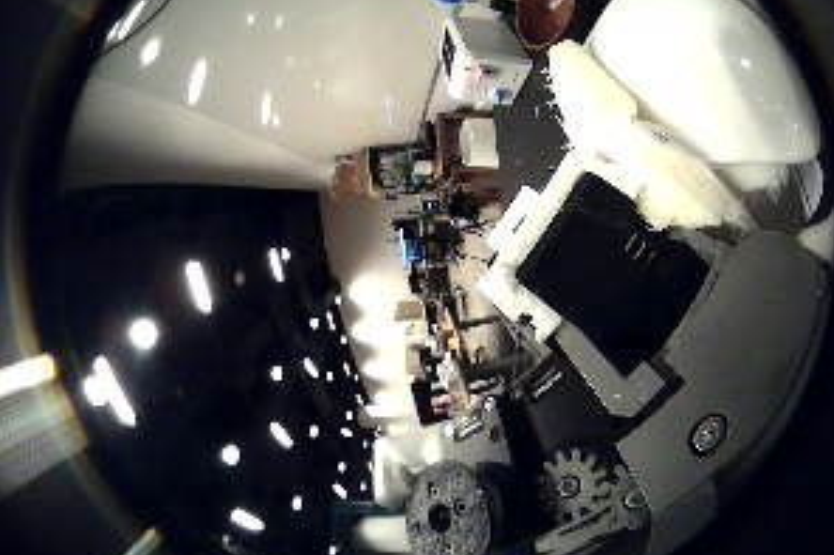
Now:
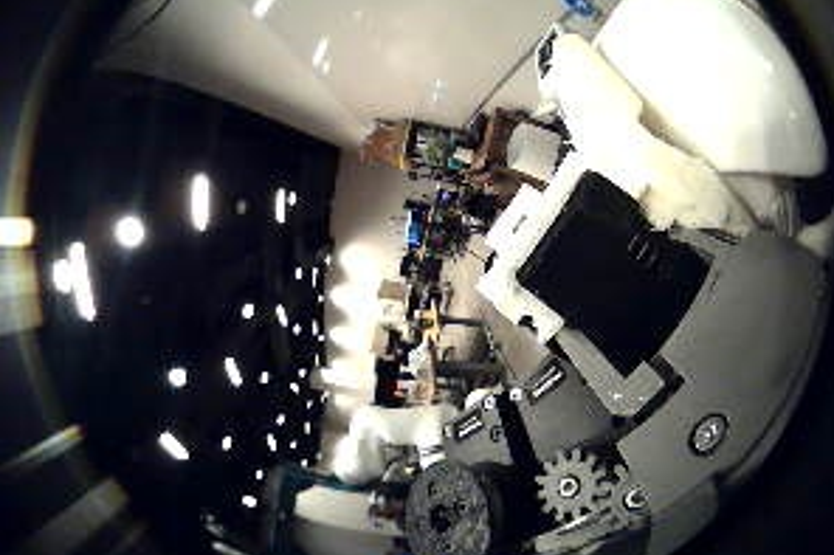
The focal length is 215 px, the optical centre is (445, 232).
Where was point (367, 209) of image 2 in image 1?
[361, 240]
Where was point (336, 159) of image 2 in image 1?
[316, 202]
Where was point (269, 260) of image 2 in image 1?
[281, 319]
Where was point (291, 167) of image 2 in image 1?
[274, 225]
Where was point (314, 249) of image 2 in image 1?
[321, 294]
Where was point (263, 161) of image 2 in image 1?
[245, 228]
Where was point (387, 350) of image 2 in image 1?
[422, 370]
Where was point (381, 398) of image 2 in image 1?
[427, 418]
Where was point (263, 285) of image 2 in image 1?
[283, 345]
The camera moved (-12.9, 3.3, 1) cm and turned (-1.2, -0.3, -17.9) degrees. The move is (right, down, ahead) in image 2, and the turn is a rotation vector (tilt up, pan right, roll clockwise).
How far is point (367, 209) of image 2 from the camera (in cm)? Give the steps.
In image 1: (361, 240)
Lens distortion: small
With the camera's turn undone = (361, 240) rotated by (1.2, 0.3, 17.9) degrees = (365, 210)
Disparity in x = 365 - 367 = -2 px, too small to triangulate
Estimated depth ≈ 587.4 cm
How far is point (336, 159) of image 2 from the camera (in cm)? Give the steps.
In image 1: (316, 202)
Lens distortion: too large to triangulate
Estimated depth ≈ 570.8 cm
